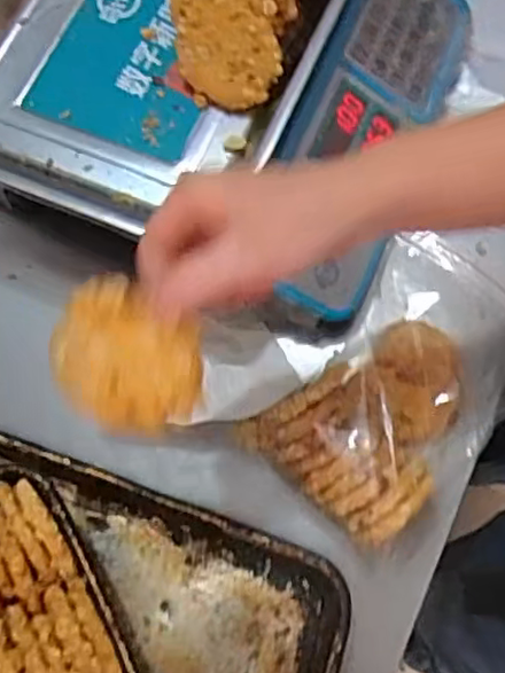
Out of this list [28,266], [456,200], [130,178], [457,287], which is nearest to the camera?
[456,200]

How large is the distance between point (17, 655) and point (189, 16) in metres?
0.432

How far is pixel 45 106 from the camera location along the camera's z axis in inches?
20.85

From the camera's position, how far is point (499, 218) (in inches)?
15.08

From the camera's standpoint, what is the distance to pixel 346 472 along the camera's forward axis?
50.7 centimetres

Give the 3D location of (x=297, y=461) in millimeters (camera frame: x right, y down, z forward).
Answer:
(33, 88, 519)

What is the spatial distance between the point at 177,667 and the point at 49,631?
121mm

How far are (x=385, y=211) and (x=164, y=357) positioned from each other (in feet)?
0.436

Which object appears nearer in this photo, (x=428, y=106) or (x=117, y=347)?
(x=117, y=347)

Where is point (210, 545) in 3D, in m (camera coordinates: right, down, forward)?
(-0.031, 0.157, 0.562)

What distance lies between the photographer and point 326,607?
54.3cm

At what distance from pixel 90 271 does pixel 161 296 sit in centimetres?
32.0

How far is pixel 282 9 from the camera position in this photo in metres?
0.504

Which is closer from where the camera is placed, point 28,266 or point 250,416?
point 250,416

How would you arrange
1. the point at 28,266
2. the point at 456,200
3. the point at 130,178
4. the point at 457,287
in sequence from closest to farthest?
the point at 456,200 < the point at 130,178 < the point at 457,287 < the point at 28,266

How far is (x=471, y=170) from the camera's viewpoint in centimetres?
35.6

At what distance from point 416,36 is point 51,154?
31.9 cm

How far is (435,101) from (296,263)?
0.329 meters

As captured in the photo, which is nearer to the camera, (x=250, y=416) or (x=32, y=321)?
(x=250, y=416)

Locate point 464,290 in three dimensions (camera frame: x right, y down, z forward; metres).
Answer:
(0.174, -0.038, 0.573)

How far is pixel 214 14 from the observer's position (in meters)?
0.492

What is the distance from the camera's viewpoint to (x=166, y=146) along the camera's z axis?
1.710 feet

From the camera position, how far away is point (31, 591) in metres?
0.468
